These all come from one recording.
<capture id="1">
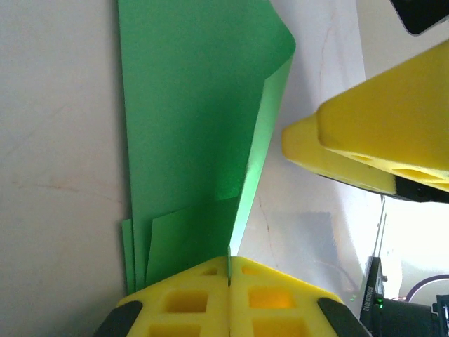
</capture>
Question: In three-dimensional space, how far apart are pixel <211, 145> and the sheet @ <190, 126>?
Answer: approx. 1.2 cm

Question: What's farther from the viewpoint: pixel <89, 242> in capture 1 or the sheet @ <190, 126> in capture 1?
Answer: the sheet @ <190, 126> in capture 1

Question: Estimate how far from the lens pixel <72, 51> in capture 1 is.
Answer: approx. 7.0 cm

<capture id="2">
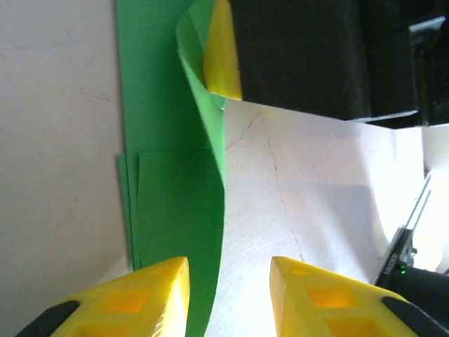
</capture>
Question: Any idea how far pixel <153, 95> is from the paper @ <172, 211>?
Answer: approx. 4.8 cm

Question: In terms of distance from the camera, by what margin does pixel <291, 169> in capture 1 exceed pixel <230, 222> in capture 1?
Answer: approx. 7.8 cm

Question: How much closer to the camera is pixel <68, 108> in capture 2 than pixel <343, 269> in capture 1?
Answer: 18.0 cm

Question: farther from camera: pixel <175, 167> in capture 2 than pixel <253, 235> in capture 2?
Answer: no

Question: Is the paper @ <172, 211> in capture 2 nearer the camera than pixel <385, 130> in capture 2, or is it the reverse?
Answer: the paper @ <172, 211> in capture 2

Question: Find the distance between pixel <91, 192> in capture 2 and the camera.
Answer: approx. 9.5 cm

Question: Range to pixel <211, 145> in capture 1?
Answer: approx. 10.2 cm

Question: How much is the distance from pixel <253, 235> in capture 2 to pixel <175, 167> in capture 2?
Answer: approx. 6.7 cm

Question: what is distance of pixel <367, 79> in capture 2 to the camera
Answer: approx. 7.1 cm

